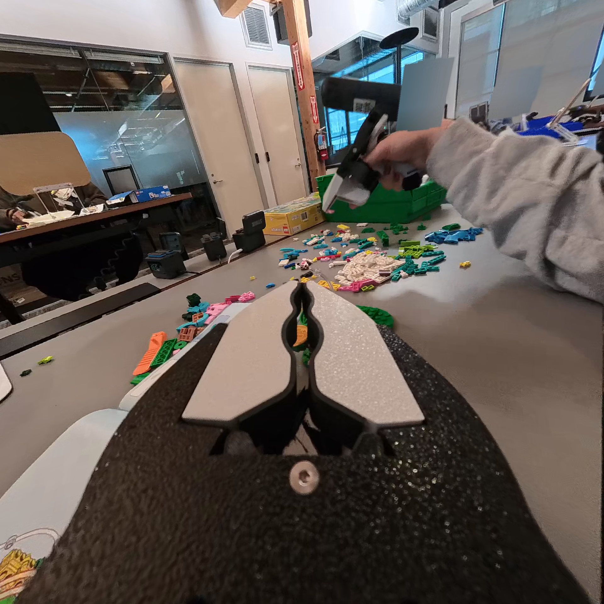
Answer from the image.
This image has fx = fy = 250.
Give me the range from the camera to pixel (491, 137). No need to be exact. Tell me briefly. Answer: Somewhere near 0.29 m.
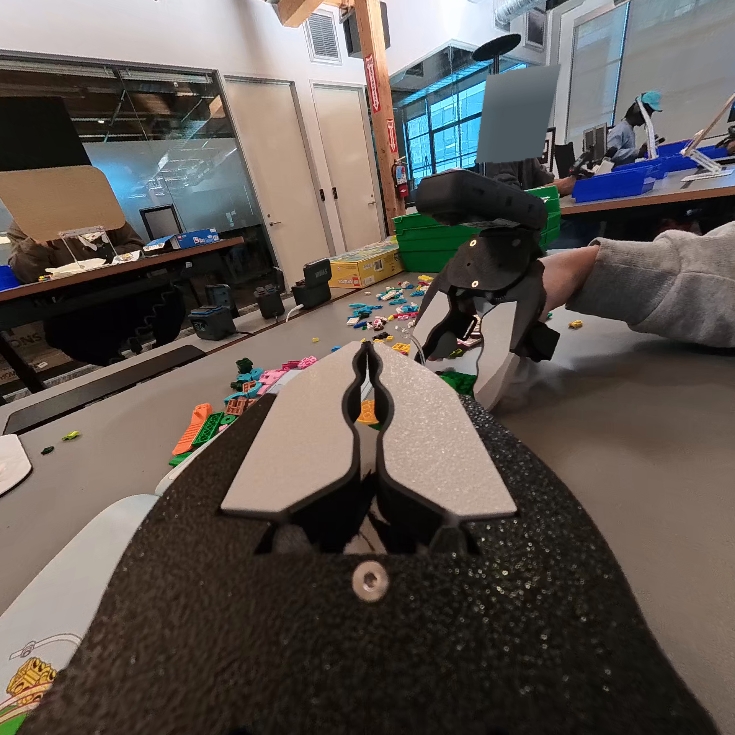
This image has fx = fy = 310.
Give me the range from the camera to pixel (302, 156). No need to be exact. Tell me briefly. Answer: Somewhere near 4.16 m.
